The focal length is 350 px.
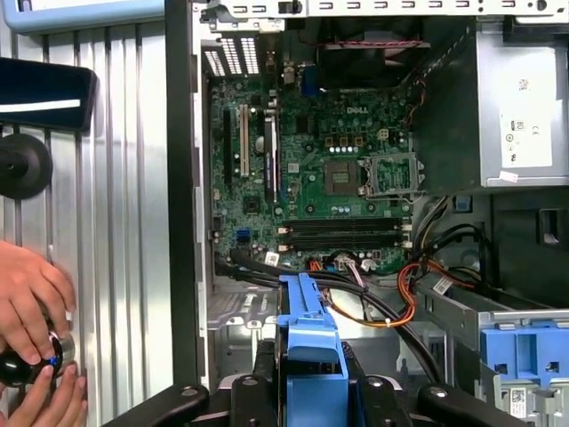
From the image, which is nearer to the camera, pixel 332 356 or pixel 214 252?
pixel 332 356

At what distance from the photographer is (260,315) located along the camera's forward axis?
316 millimetres

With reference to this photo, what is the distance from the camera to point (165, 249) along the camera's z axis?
44.5cm

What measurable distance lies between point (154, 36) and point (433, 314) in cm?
47.3

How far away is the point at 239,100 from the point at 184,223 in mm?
216

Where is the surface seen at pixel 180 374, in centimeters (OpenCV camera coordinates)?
(-8.2, 12.3, 27.4)

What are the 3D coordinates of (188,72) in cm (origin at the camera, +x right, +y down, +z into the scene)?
(-7.6, -11.5, 27.8)

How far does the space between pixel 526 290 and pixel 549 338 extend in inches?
4.16

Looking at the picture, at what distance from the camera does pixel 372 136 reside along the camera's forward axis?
0.433 meters

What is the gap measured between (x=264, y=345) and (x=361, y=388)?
50 millimetres

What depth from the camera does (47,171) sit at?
44.1 centimetres

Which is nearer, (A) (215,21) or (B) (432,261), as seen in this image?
(A) (215,21)

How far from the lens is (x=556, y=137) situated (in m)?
0.294

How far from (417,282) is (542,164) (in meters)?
0.184

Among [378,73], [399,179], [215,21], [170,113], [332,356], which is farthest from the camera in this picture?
[399,179]

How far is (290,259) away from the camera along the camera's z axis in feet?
1.401

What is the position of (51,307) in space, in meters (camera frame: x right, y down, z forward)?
(-0.279, 0.107, 0.415)

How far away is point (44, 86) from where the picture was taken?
0.435 metres

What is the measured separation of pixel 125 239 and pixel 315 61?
1.032 ft

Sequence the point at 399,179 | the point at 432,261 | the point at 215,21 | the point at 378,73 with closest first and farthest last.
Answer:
the point at 215,21 < the point at 378,73 < the point at 432,261 < the point at 399,179

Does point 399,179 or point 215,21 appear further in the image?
point 399,179

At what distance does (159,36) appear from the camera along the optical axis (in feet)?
1.462

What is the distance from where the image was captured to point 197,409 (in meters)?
0.098
